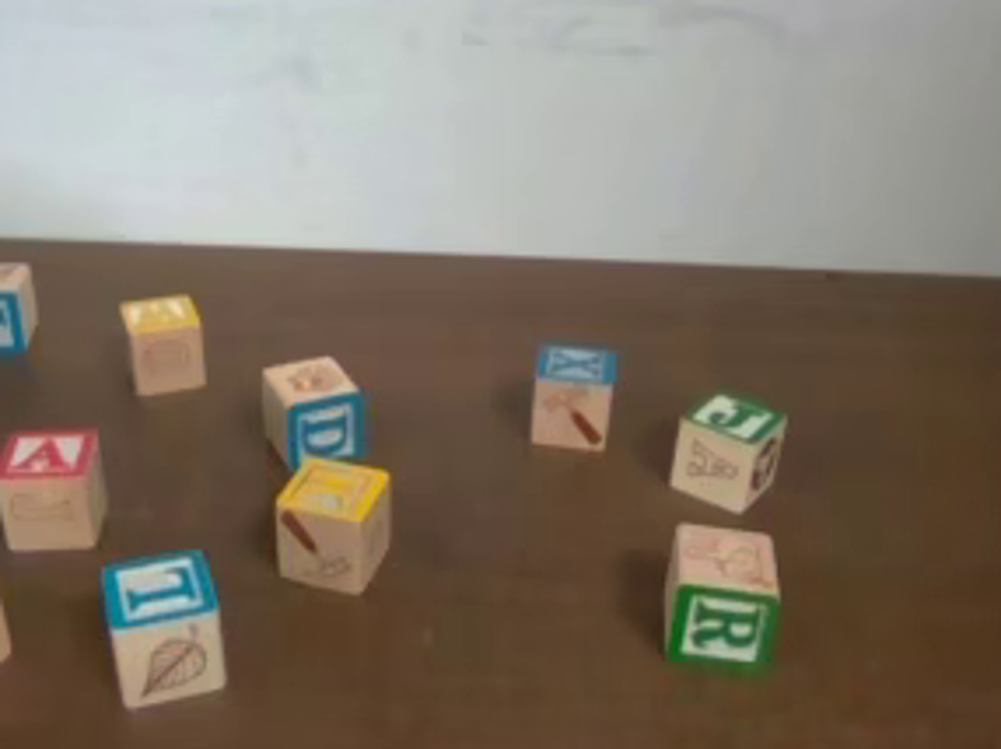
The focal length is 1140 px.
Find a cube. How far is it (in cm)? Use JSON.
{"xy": [159, 589], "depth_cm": 32.9}
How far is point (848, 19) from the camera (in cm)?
55.1
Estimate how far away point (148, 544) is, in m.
0.398
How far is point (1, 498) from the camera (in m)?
0.384
